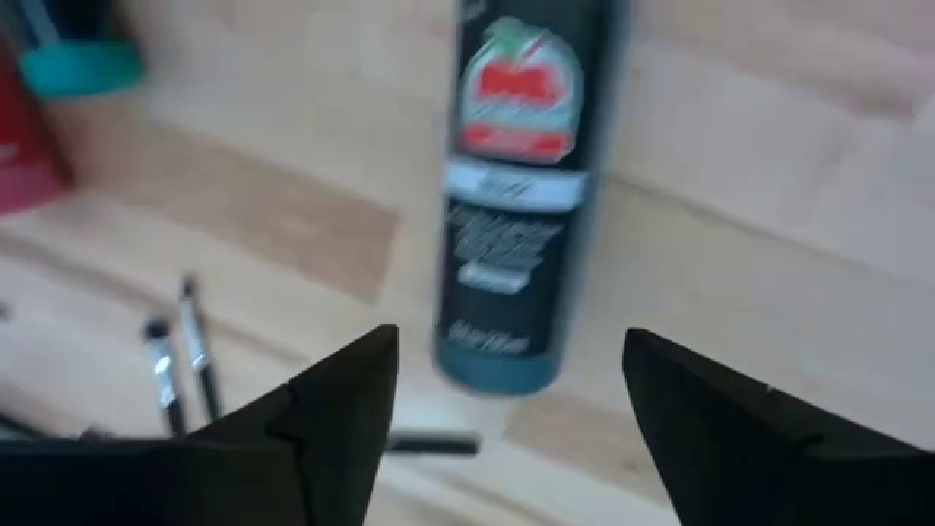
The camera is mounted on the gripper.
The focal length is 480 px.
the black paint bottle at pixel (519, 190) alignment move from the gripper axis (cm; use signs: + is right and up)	(0.3, 2.9)
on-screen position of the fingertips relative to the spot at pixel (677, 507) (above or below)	above
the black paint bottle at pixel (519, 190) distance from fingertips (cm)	4.5
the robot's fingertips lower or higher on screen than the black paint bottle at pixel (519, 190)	lower
